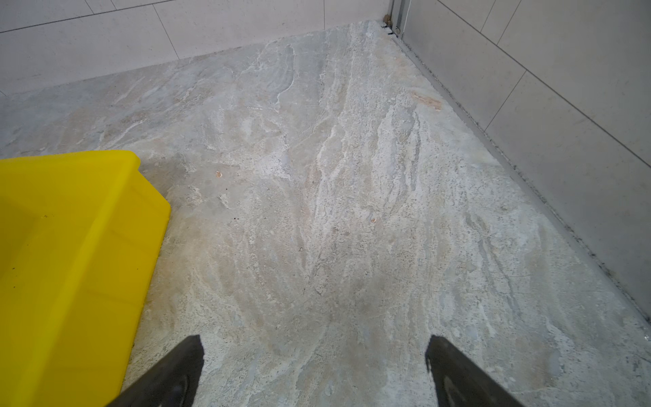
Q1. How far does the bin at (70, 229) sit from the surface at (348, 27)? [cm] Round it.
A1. 55

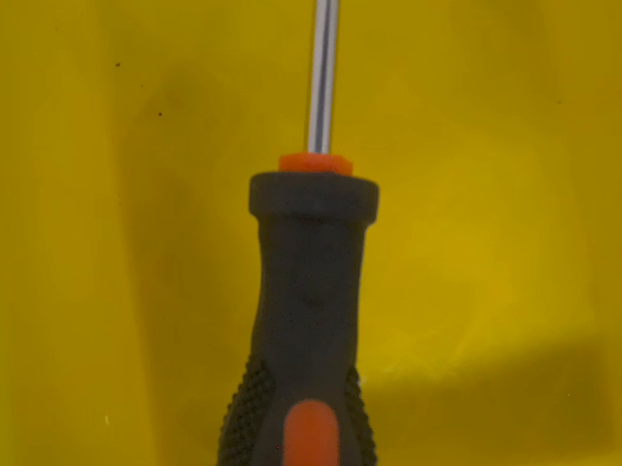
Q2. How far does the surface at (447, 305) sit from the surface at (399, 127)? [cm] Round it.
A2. 6

